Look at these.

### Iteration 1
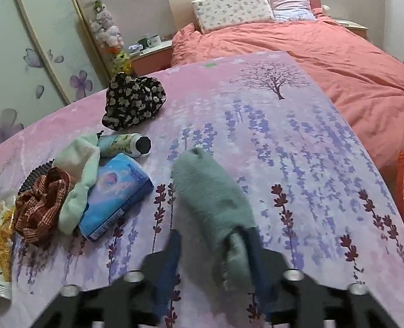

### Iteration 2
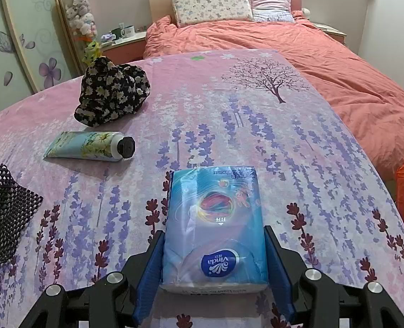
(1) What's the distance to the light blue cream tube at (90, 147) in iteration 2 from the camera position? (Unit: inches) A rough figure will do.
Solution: Approx. 7 inches.
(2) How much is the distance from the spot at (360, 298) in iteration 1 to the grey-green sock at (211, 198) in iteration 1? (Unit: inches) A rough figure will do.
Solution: Approx. 4 inches.
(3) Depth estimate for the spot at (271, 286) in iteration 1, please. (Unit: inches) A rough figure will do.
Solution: Approx. 3 inches.
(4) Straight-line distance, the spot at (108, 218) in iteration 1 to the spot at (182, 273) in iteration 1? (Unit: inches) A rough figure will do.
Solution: Approx. 3 inches.
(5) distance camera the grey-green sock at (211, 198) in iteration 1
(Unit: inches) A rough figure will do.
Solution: Approx. 5 inches.
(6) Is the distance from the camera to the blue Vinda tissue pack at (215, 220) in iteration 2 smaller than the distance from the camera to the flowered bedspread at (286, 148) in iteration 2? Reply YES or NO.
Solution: YES.
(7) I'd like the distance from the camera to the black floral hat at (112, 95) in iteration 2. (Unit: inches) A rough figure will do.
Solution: Approx. 8 inches.
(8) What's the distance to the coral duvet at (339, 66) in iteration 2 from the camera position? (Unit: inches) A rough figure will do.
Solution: Approx. 36 inches.
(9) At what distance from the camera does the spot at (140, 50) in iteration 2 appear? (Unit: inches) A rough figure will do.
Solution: Approx. 65 inches.
